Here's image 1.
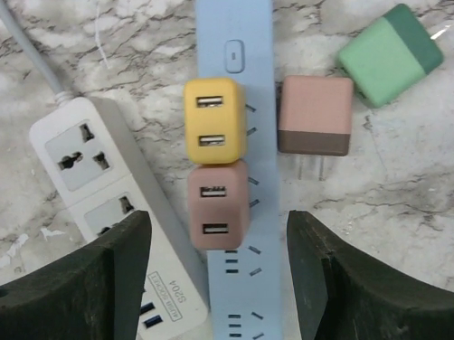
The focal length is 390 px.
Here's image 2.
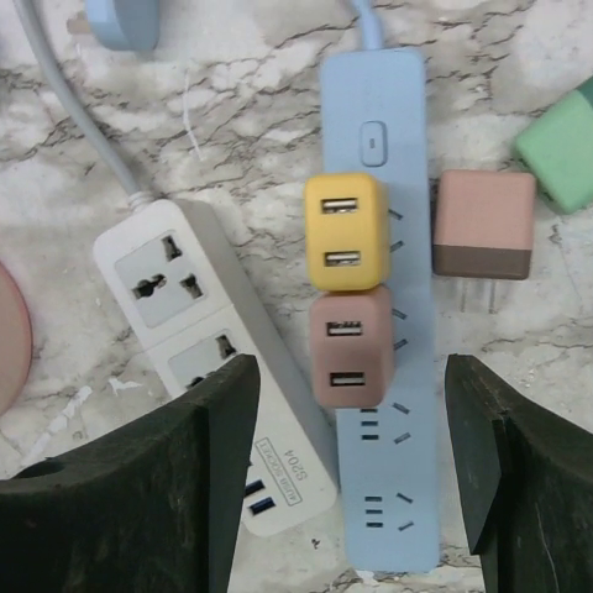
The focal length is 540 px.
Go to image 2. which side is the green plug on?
right
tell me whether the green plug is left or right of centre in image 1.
right
